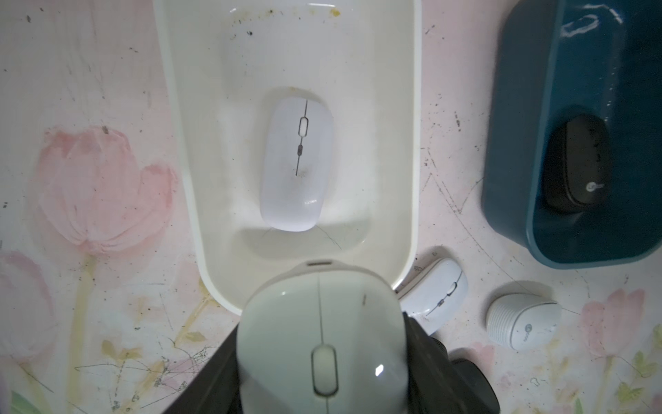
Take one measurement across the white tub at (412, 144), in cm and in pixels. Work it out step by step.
True span ≈ 16.0 cm
Edge pixels: (181, 157), (419, 157)
Span in pixels = 419 − 181 = 238 px
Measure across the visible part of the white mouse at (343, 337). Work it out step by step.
True span ≈ 5.5 cm
Edge pixels: (237, 337), (405, 337)
Span in pixels = 405 − 237 = 168 px
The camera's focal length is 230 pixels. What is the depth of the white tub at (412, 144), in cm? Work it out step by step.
Depth = focal length × true span ÷ span in pixels = 230 × 16.0 ÷ 238 = 15.5 cm
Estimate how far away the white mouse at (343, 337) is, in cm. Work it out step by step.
Depth = focal length × true span ÷ span in pixels = 230 × 5.5 ÷ 168 = 7.5 cm
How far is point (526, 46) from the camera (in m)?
0.188
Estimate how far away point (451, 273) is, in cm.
24.6
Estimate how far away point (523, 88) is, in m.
0.189
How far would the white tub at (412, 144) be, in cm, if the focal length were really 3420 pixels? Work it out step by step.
Depth = focal length × true span ÷ span in pixels = 3420 × 16.0 ÷ 238 = 229.9 cm
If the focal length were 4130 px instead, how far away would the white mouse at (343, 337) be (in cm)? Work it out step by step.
Depth = focal length × true span ÷ span in pixels = 4130 × 5.5 ÷ 168 = 135.2 cm
